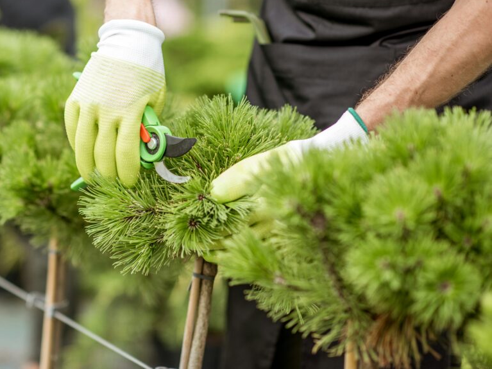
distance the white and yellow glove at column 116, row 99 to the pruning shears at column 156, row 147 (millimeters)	77
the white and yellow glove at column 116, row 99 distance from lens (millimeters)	1186
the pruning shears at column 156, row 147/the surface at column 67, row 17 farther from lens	surface at column 67, row 17
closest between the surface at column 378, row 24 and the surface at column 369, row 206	surface at column 369, row 206
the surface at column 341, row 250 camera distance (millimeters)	966
